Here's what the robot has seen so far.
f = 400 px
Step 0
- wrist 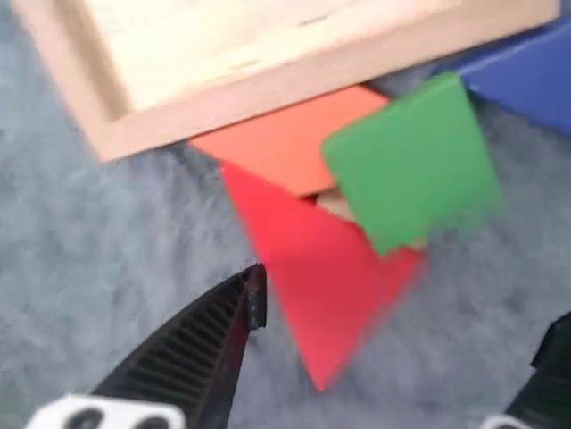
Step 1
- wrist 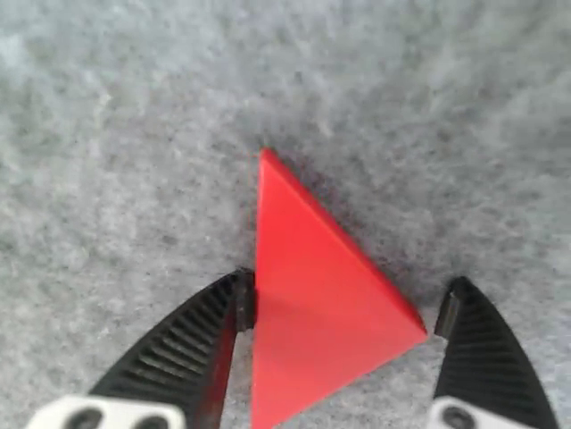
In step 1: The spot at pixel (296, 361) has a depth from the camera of 12 cm.
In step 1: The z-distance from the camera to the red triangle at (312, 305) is 11 cm.
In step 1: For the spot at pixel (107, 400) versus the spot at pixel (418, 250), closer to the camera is the spot at pixel (107, 400).
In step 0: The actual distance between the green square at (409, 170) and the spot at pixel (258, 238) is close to 5 cm.
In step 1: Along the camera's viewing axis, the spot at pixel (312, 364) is 12 cm out.
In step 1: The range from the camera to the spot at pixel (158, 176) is 9 cm.
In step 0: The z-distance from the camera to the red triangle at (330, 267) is 13 cm.
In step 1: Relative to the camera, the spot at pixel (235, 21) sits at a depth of 8 cm.
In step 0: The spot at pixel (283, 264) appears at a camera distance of 13 cm.
